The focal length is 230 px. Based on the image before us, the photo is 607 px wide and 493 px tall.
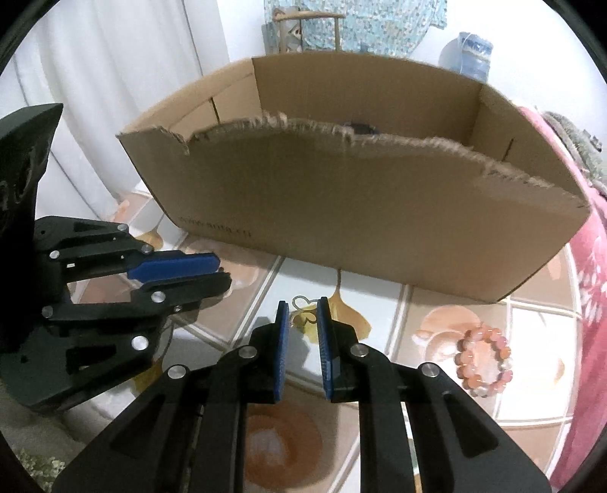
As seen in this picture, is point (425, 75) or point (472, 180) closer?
point (472, 180)

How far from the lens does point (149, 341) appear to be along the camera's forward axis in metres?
0.08

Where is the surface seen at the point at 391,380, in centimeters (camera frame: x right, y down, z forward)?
(2.8, 4.1, 6.2)

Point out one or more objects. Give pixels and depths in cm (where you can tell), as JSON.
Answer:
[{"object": "silver butterfly earring", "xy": [303, 309], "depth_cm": 15.3}, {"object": "pink bead bracelet", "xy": [484, 361]}, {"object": "white curtain", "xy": [95, 94]}, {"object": "wooden chair", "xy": [310, 14]}]

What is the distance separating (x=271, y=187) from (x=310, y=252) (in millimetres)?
59

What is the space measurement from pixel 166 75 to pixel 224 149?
149.5cm

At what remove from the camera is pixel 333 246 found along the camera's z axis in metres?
0.14

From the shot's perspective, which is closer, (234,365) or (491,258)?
(234,365)

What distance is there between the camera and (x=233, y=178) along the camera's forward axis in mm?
117

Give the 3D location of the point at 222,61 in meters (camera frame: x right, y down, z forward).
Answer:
(-0.523, -1.262, 1.103)

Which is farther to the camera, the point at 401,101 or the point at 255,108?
the point at 255,108

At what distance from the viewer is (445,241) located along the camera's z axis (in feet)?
0.34

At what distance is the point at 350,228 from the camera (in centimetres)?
12.3

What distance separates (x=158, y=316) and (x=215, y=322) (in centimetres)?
6.5

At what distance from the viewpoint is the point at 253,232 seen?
160 millimetres

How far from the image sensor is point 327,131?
78mm

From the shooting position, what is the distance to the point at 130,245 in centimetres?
11.3

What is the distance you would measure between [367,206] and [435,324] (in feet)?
0.32
